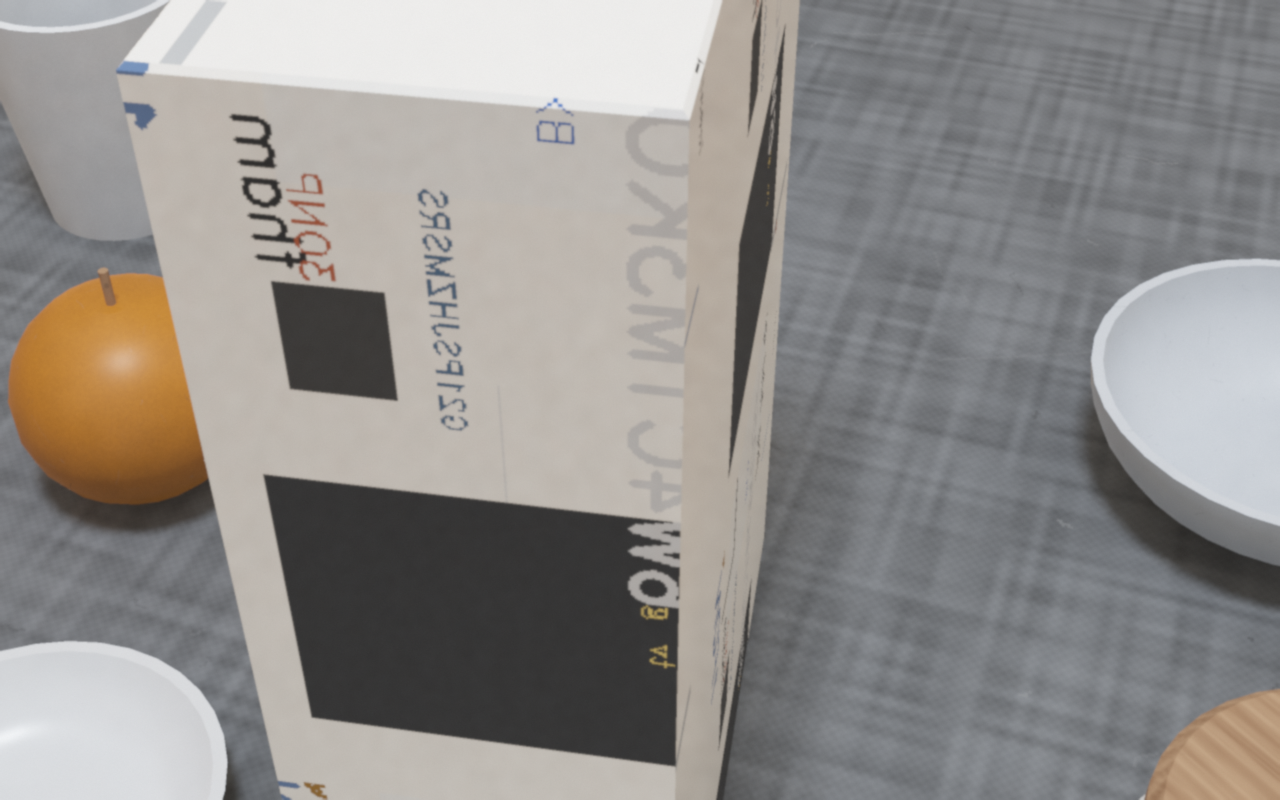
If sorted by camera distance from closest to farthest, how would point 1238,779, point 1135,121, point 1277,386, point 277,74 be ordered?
point 277,74, point 1238,779, point 1277,386, point 1135,121

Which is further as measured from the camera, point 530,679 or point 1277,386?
point 1277,386

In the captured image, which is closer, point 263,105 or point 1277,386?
point 263,105

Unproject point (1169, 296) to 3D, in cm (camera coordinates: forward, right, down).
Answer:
(47.7, 14.8, -2.9)

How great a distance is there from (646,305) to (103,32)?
352mm

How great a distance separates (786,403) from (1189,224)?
16.3cm

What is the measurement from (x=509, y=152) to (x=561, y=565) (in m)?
0.062

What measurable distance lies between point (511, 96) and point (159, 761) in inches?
10.06

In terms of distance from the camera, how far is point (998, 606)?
0.428 m

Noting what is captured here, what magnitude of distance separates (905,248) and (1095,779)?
207mm

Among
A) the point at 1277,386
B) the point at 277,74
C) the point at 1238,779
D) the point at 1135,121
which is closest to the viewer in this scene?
the point at 277,74

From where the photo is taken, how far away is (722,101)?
20.6 centimetres

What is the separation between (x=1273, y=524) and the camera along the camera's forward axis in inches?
15.80

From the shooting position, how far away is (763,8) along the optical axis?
0.254m

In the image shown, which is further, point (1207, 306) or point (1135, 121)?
point (1135, 121)

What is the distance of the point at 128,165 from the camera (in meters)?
0.527

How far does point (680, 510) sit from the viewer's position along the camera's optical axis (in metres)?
0.210

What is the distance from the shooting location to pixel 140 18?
1.624 feet

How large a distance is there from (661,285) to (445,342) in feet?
0.091

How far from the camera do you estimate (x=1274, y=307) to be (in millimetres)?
484

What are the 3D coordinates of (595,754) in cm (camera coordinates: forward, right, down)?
(24.4, -0.6, 5.1)

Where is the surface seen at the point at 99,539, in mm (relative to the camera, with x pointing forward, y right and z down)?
(446, -141, 36)

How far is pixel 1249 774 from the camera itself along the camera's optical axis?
0.232 meters
